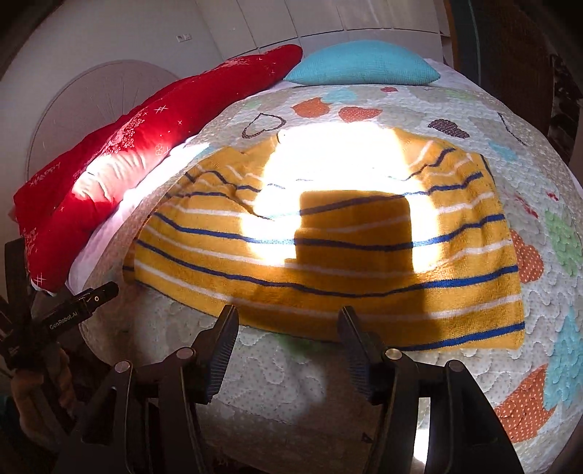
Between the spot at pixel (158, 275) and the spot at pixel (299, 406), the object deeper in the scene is the spot at pixel (158, 275).
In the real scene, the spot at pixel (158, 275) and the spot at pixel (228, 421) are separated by 14.8 centimeters, point to point.
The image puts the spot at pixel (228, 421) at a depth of 13.5 centimeters.
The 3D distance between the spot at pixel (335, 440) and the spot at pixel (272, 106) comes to 64.6 centimeters.
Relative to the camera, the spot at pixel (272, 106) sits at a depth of 50.0 centimeters.
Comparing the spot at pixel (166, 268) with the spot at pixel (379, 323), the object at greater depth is the spot at pixel (166, 268).
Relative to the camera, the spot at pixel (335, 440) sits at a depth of 10.8 centimeters.
